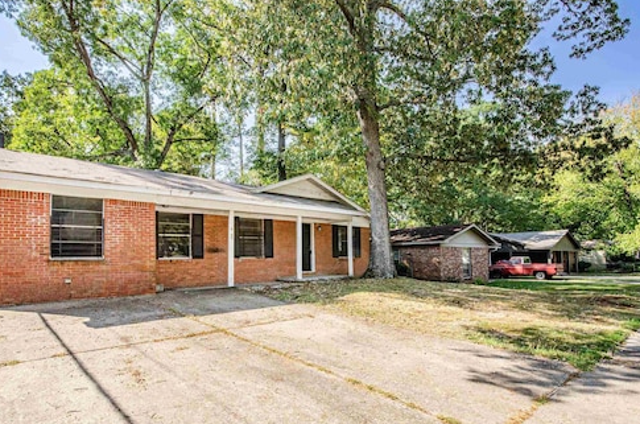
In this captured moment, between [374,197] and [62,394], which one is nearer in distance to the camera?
[62,394]

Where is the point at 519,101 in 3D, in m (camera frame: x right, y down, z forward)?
(7.06, -3.89, 13.75)

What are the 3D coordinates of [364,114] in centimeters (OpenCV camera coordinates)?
(175, -381, 1508)

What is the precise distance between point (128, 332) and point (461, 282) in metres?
17.5

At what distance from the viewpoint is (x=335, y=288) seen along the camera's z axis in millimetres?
11083

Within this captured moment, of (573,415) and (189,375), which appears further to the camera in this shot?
(189,375)

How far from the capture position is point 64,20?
18.9 metres

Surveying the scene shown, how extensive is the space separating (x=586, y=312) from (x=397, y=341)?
621 cm

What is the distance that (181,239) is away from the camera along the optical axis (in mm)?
10917

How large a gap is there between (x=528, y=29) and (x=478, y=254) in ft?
40.0

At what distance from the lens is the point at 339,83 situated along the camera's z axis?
10395mm

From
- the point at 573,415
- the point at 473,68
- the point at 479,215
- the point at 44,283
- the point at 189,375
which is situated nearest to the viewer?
the point at 573,415

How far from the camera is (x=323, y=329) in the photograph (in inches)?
251

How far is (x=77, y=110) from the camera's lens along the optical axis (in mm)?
21079

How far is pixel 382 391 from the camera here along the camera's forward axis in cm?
371

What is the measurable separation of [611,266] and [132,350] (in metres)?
40.7

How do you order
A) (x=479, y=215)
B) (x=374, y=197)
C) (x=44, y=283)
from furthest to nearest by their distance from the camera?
1. (x=479, y=215)
2. (x=374, y=197)
3. (x=44, y=283)

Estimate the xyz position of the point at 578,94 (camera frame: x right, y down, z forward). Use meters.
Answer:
(8.90, -3.99, 13.41)

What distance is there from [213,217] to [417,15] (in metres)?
8.87

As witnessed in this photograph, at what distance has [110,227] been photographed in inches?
345

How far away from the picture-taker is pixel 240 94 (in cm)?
1063

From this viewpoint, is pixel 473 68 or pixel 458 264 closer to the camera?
pixel 473 68

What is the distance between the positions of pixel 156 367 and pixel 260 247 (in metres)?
8.70
